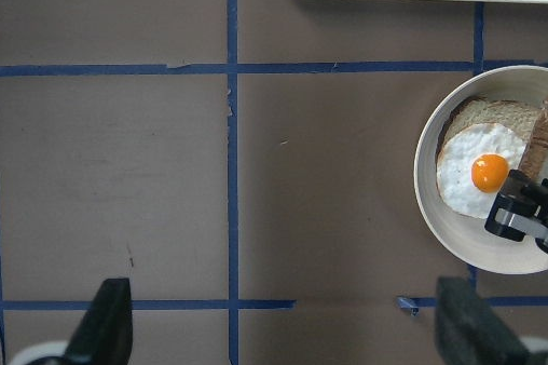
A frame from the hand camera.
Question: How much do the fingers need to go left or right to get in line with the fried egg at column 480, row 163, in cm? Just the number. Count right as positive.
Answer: 21.1

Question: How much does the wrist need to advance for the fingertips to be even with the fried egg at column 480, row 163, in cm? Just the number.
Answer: 31.0

